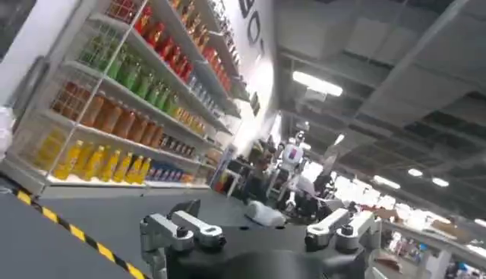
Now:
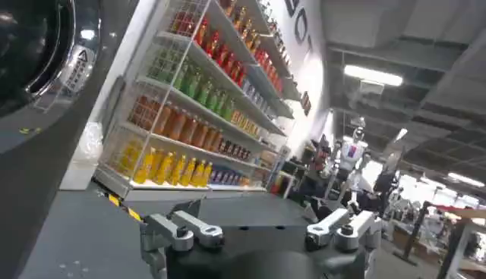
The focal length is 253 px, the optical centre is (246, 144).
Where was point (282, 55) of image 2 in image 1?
[232, 55]
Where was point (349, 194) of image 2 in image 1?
[288, 193]
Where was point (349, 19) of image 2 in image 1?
[299, 28]
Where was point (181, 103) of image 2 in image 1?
[116, 94]
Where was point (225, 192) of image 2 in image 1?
[165, 190]
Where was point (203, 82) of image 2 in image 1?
[143, 74]
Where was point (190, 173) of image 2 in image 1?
[124, 169]
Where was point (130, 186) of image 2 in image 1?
[47, 182]
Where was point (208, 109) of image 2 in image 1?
[148, 103]
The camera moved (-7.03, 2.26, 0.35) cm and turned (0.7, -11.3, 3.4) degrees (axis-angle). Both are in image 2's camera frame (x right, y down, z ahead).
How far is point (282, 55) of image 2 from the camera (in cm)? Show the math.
In image 1: (232, 55)
Lens distortion: small
Without the rotation = (232, 55) rotated by (-0.7, 11.3, -3.4) degrees = (277, 57)
Parallax in x = 277 - 282 = -5 px, too small to triangulate
Depth by eye ≈ 283.4 cm
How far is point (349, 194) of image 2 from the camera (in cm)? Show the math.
In image 1: (288, 193)
Lens distortion: small
Without the rotation = (288, 193) rotated by (-0.7, 11.3, -3.4) degrees = (345, 195)
Parallax in x = 345 - 349 = -4 px, too small to triangulate
Depth by eye ≈ 376.8 cm
